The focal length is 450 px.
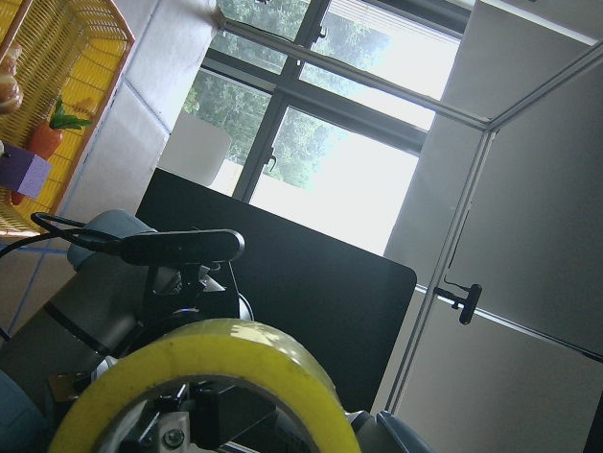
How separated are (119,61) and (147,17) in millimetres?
218

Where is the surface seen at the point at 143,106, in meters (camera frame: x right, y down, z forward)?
(-0.395, -0.301, 1.117)

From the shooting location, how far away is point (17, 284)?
2.844 ft

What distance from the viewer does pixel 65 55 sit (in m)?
0.741

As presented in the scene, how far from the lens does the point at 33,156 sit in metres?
0.661

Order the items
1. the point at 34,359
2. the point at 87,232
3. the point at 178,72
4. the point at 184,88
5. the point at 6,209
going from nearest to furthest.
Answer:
the point at 34,359 < the point at 87,232 < the point at 6,209 < the point at 178,72 < the point at 184,88

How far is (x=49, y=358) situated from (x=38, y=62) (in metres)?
0.523

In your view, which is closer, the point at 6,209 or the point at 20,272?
the point at 6,209

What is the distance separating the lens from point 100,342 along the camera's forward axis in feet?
1.240

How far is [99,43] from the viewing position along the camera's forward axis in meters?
0.791

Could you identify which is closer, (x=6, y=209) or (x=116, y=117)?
(x=6, y=209)

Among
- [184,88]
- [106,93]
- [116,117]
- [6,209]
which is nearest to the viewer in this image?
[6,209]

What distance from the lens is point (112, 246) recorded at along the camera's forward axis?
364mm

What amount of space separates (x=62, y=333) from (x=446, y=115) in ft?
4.258

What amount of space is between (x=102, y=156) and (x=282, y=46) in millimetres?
674

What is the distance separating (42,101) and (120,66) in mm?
152

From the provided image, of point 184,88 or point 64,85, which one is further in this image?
point 184,88

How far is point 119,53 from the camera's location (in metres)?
0.810

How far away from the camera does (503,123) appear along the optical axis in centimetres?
132.7

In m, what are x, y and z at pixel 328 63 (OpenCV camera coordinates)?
(0.083, -0.502, 1.381)

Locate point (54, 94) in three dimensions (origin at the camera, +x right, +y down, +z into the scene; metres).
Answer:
(-0.415, -0.222, 0.750)

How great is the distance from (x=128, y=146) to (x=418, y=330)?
957mm

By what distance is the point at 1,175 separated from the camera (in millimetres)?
651
